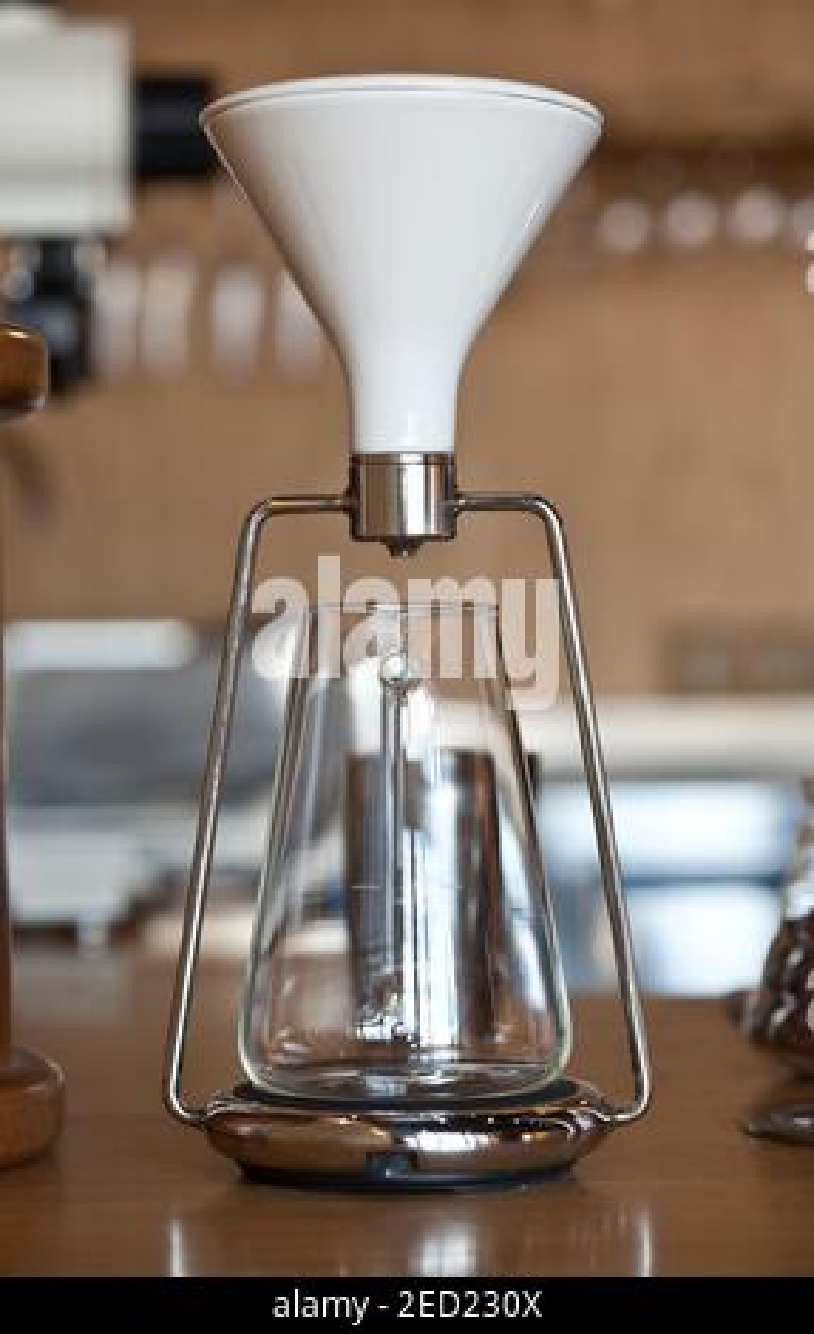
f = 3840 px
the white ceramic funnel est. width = 3.9 inches
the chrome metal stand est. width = 4.5 inches
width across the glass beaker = 3.0 inches
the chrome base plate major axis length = 4.2 inches
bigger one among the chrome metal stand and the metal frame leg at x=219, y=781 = The chrome metal stand
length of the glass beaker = 5.3 inches
